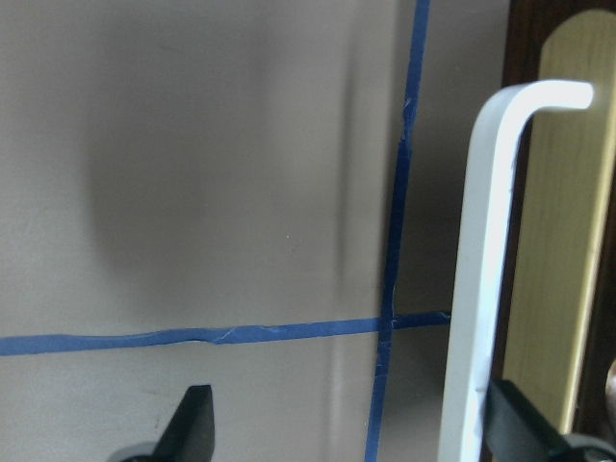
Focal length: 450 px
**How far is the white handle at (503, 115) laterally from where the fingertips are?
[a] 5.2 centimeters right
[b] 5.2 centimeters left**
a

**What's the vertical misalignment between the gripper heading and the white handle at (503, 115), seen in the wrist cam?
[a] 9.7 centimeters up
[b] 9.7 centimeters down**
a

